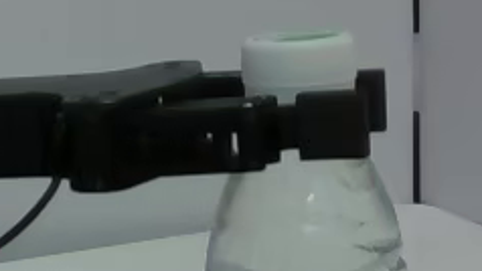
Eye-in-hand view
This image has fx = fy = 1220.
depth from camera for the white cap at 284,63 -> ~329 millimeters
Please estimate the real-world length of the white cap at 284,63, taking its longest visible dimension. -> ~30 millimeters
